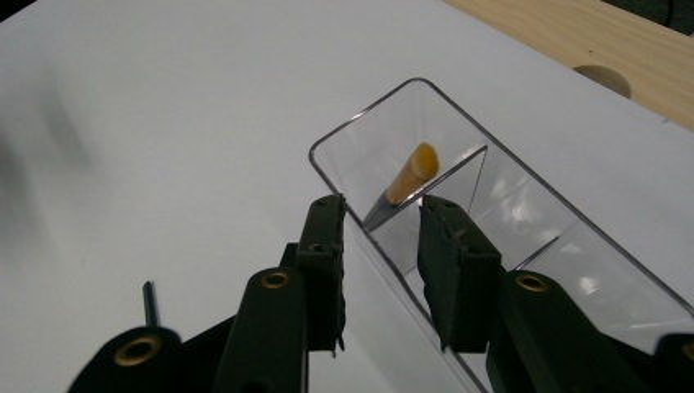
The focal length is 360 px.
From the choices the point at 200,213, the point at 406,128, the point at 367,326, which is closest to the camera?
the point at 406,128

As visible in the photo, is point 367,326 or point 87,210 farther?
point 87,210

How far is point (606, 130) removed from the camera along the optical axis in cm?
23.4

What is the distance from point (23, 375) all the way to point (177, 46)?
0.308 m

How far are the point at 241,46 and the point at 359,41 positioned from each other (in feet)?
0.387

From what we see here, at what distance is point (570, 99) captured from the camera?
249mm

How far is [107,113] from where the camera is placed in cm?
34.5

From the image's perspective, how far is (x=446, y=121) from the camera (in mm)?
153

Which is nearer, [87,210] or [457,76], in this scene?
[457,76]

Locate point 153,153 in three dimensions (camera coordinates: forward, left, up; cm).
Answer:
(31.0, 16.9, 3.8)

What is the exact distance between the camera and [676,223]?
20.2cm

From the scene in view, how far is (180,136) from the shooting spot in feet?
1.020

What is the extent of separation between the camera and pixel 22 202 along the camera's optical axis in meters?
0.318

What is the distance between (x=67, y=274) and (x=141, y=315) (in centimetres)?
8.2

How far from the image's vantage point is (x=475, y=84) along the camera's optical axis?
26.9 cm

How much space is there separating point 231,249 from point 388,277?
0.383 ft

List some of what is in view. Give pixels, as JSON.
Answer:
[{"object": "clear organiser", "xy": [360, 138]}]

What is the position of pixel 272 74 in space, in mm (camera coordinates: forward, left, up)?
(318, 66, 109)
